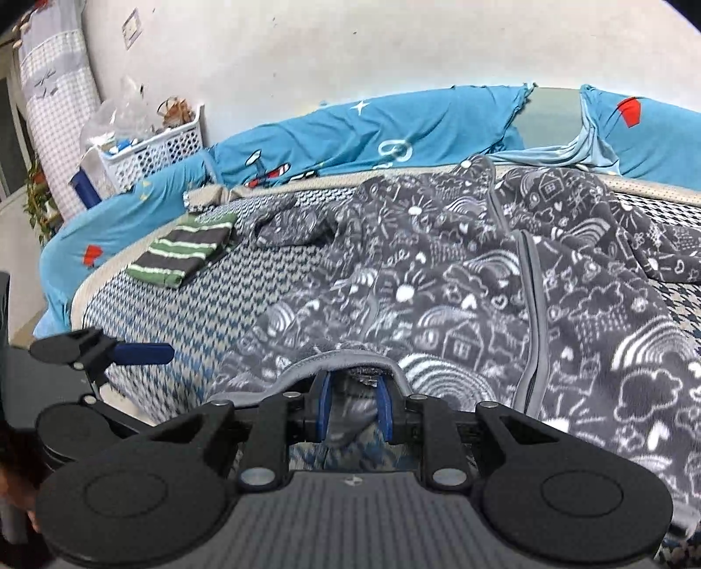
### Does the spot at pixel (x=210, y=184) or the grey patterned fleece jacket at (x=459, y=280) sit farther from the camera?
spot at pixel (x=210, y=184)

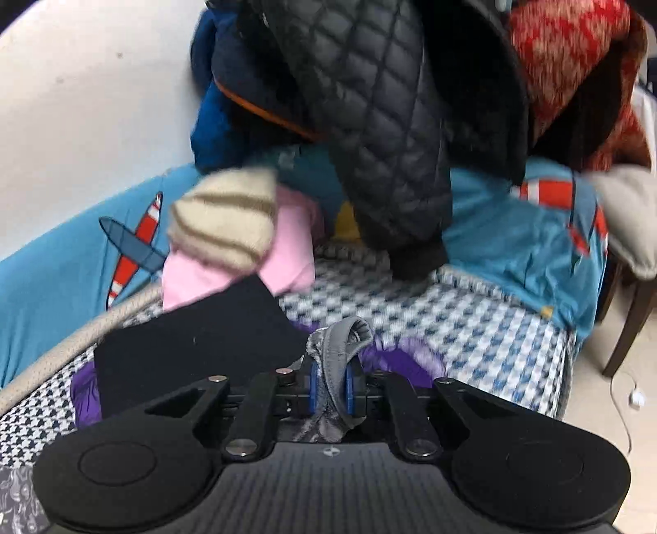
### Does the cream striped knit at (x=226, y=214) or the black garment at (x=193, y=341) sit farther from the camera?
cream striped knit

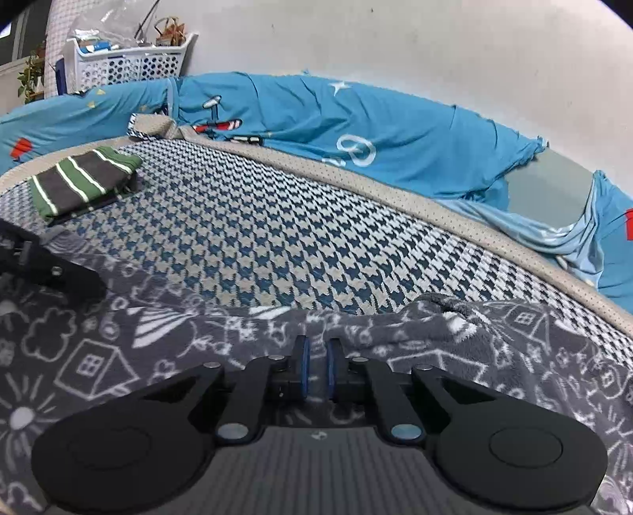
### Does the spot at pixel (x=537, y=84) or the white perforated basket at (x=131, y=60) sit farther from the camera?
white perforated basket at (x=131, y=60)

